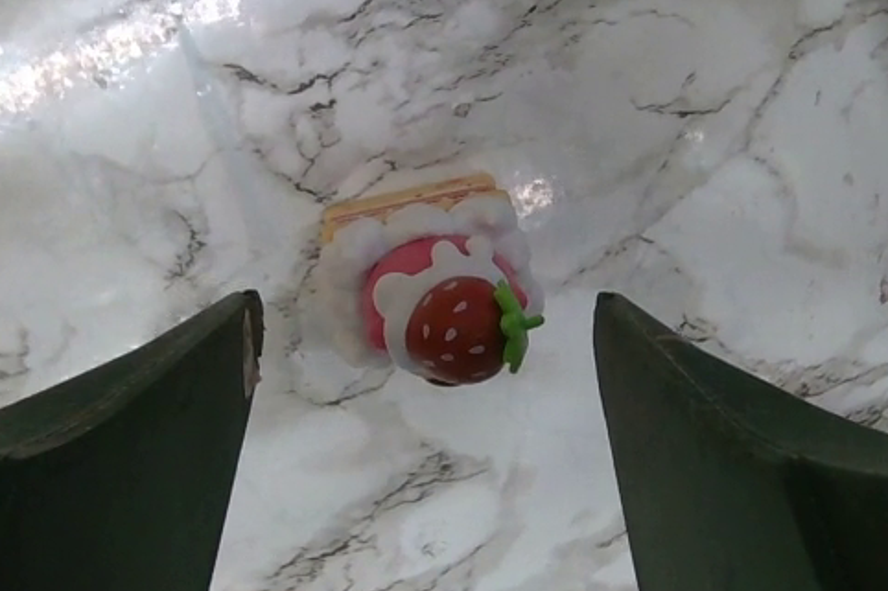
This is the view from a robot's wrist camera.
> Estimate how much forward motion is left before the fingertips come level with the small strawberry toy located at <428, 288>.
0.006 m.
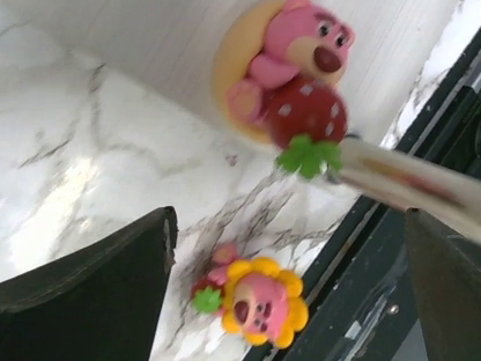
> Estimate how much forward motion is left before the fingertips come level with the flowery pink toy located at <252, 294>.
0.026 m.
